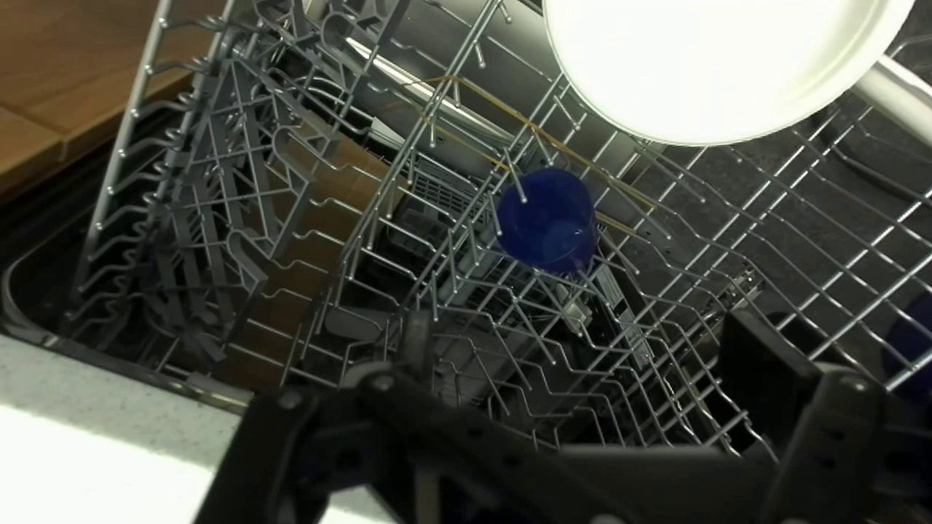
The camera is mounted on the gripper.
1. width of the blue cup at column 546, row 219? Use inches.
3.0
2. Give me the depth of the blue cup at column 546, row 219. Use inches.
16.2
